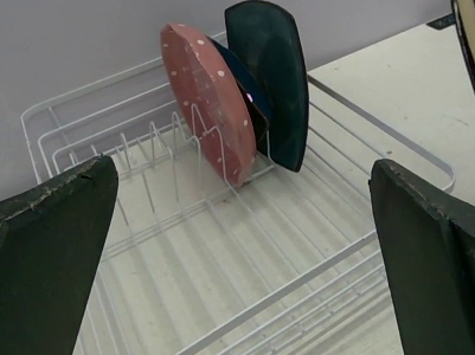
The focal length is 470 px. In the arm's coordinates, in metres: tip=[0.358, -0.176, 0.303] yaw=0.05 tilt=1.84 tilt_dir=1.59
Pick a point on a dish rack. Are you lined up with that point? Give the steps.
Dish rack: at (220, 277)
Going straight down, the gripper lands: below the image
Offset right in the image ~ -0.067 m
Offset up in the image ~ 0.171 m
Image right, in the arm's axes = (cos(yaw), sin(yaw)) = (cos(0.05), sin(0.05)) = (0.999, 0.050)
Image up, in the arm's axes = (-sin(yaw), cos(yaw)) = (-0.050, 0.999)
Move = offset right * image right + offset up * image up = -0.067 * (0.999, 0.050) + 0.171 * (-0.050, 0.999) = (-0.075, 0.167) m
Goal = tip + move = (0.358, -0.176) + (-0.075, 0.167) = (0.283, -0.009) m
Distance to move = sqrt((-0.075)**2 + 0.167**2) = 0.183 m
Lined up (within 0.02 m)? 0.183 >= 0.02, so no
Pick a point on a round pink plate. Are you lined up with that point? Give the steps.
Round pink plate: at (204, 88)
Going straight down, the gripper lands: below the image
Offset right in the image ~ -0.070 m
Offset up in the image ~ 0.290 m
Image right, in the arm's axes = (cos(yaw), sin(yaw)) = (cos(0.05), sin(0.05)) = (0.999, 0.050)
Image up, in the arm's axes = (-sin(yaw), cos(yaw)) = (-0.050, 0.999)
Move = offset right * image right + offset up * image up = -0.070 * (0.999, 0.050) + 0.290 * (-0.050, 0.999) = (-0.084, 0.286) m
Goal = tip + move = (0.358, -0.176) + (-0.084, 0.286) = (0.274, 0.110) m
Distance to move = sqrt((-0.084)**2 + 0.286**2) = 0.298 m
Lined up (within 0.02 m)? 0.298 >= 0.02, so no
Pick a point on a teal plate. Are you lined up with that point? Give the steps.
Teal plate: at (262, 32)
Going straight down, the gripper lands: below the image
Offset right in the image ~ -0.008 m
Offset up in the image ~ 0.356 m
Image right, in the arm's axes = (cos(yaw), sin(yaw)) = (cos(0.05), sin(0.05)) = (0.999, 0.050)
Image up, in the arm's axes = (-sin(yaw), cos(yaw)) = (-0.050, 0.999)
Move = offset right * image right + offset up * image up = -0.008 * (0.999, 0.050) + 0.356 * (-0.050, 0.999) = (-0.026, 0.355) m
Goal = tip + move = (0.358, -0.176) + (-0.026, 0.355) = (0.332, 0.179) m
Distance to move = sqrt((-0.026)**2 + 0.355**2) = 0.356 m
Lined up (within 0.02 m)? 0.356 >= 0.02, so no
